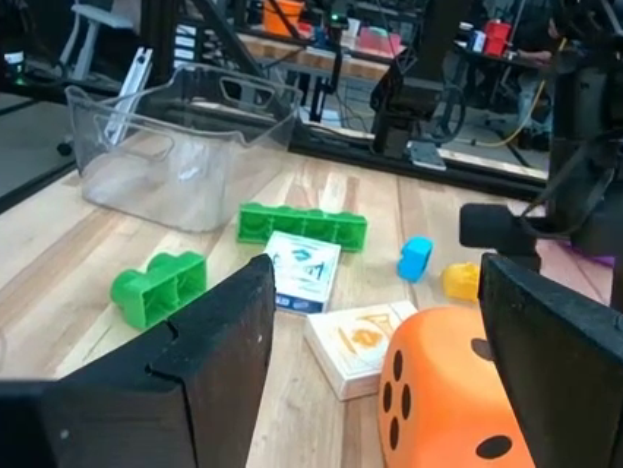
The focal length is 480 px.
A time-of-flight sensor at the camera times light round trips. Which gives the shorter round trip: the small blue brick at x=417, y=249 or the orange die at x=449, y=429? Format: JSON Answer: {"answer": "the orange die"}
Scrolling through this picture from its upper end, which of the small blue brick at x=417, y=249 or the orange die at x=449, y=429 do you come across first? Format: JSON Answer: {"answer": "the small blue brick"}
